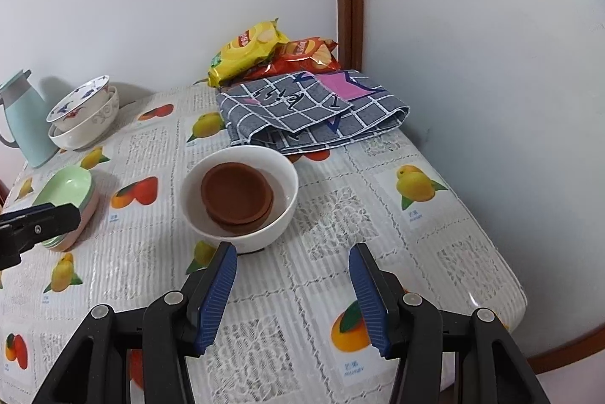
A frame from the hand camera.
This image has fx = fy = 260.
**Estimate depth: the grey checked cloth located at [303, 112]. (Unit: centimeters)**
Roughly 38.0 centimeters.

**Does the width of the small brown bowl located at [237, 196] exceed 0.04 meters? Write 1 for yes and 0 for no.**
1

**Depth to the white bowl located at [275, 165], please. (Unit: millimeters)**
It's roughly 279 millimeters from the lens.

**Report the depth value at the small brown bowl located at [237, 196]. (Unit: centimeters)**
Maybe 26.1 centimeters.

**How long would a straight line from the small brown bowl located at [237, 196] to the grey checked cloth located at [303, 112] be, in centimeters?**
They're about 18.3 centimeters apart.

